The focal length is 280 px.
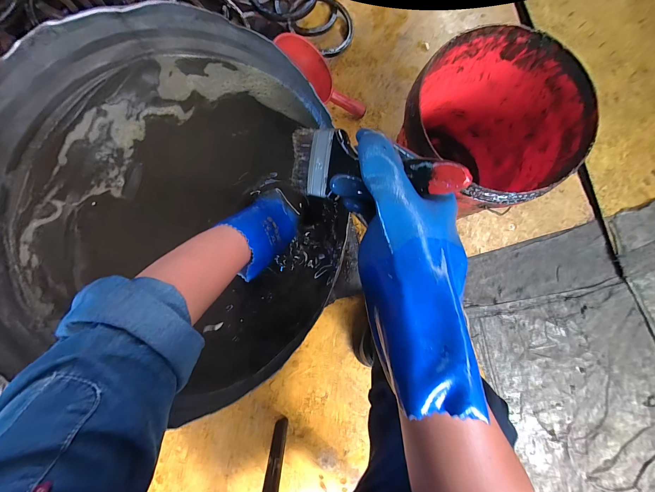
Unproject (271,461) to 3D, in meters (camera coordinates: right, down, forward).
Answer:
(-0.120, 0.466, 0.607)

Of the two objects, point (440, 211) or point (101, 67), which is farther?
point (101, 67)

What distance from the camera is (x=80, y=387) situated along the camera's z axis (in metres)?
0.181

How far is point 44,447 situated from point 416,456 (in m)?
0.251

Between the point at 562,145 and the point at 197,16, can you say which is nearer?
the point at 197,16

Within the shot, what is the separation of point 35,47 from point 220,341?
501 millimetres

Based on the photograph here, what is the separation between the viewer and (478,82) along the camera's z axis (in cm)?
62.4

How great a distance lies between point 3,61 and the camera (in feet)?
1.291

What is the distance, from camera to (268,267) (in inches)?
17.58

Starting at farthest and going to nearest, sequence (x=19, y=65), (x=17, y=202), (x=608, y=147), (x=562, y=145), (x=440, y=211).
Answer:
(x=608, y=147) → (x=562, y=145) → (x=17, y=202) → (x=19, y=65) → (x=440, y=211)

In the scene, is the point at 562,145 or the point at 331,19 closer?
the point at 562,145

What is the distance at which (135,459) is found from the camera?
7.40 inches

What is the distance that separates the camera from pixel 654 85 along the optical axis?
2.806 ft

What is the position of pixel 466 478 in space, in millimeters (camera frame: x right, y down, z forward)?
(105, 176, 212)

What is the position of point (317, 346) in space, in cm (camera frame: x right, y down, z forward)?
(-2.6, 26.9, 74.9)

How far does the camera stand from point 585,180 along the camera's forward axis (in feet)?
2.527

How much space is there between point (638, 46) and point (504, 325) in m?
0.984

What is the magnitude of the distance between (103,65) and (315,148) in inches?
17.76

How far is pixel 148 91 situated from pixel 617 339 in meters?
1.219

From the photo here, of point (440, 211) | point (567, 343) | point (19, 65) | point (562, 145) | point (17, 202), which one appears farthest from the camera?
point (567, 343)

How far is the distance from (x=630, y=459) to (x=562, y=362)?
29.4cm

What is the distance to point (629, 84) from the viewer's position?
0.844 meters

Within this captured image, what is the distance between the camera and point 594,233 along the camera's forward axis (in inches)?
29.89
